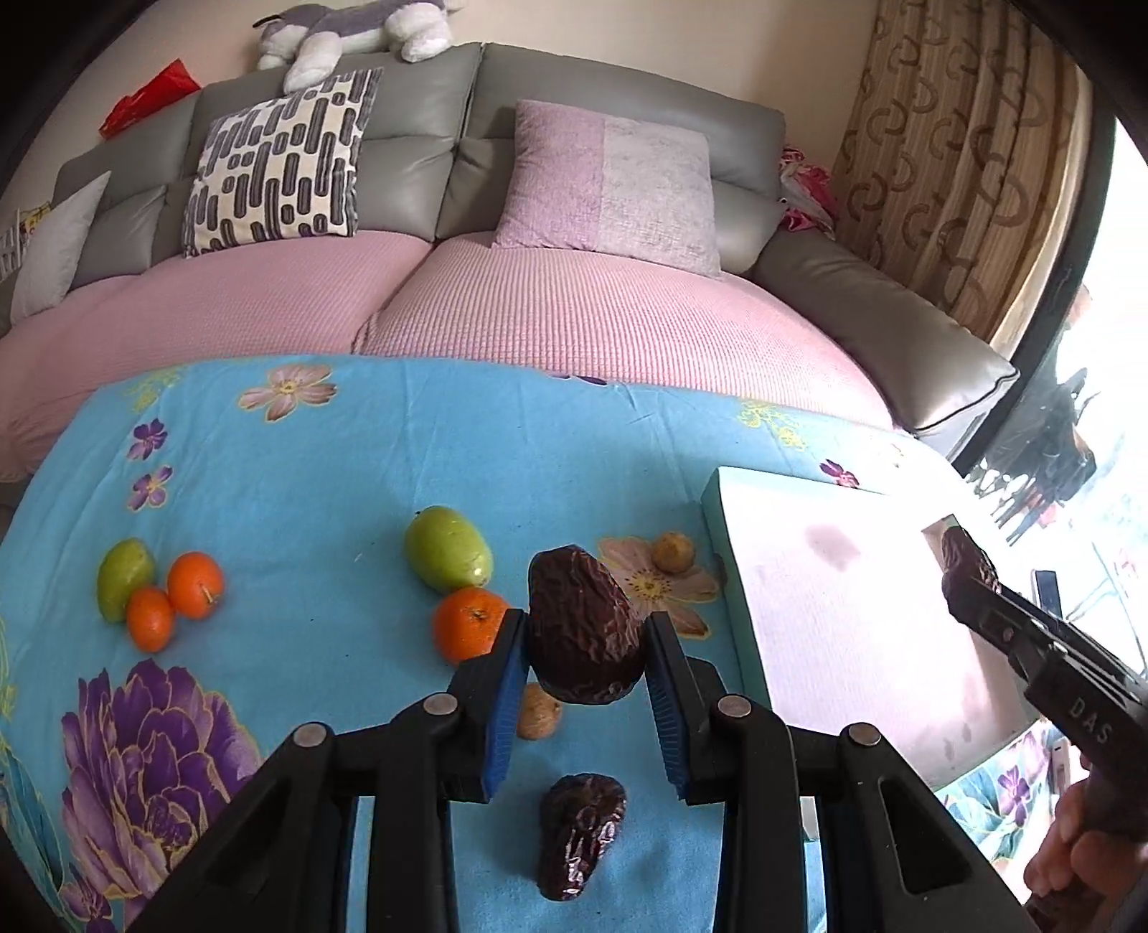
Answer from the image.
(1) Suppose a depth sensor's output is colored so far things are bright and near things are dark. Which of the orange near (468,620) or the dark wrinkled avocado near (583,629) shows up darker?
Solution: The dark wrinkled avocado.
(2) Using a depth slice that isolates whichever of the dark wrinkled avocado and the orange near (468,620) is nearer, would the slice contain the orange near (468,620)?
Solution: No.
